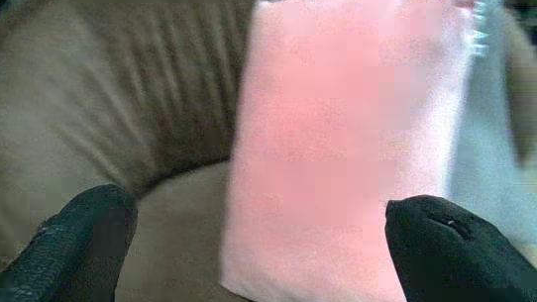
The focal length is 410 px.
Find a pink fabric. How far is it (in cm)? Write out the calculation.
Location: (355, 75)
Edges: (236, 145), (448, 166)
Apparent span = √((448 - 236)² + (166 - 145)²) = 213 px
Real span ≈ 23.3 cm
Depth = focal length · real span / apparent span = 410 · 23.3 / 213 = 44.8 cm
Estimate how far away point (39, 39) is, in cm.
56.7
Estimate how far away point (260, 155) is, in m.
0.48
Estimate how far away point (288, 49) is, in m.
0.46
